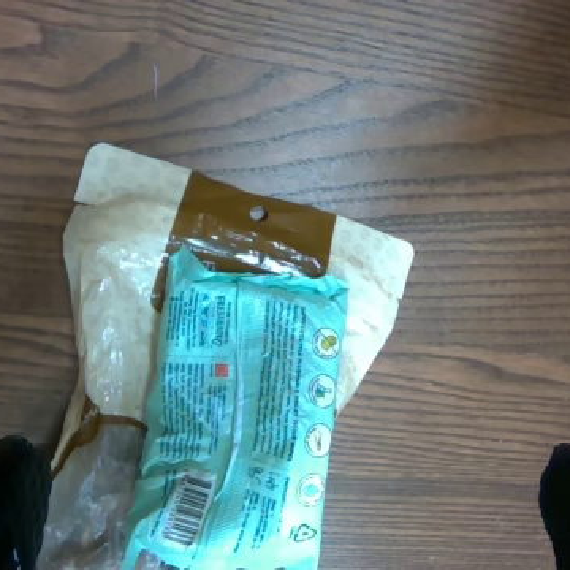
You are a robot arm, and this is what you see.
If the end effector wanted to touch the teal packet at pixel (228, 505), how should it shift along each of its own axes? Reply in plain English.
0.9 inches to the left, 3.6 inches down and 2.7 inches forward from the fingertips.
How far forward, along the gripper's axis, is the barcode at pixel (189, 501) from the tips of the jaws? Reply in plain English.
2.7 inches or so.
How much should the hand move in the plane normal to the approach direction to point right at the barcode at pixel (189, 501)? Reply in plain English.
To line the gripper up with the barcode at pixel (189, 501) in its own frame, it should move 1.5 inches to the left and 3.5 inches down.
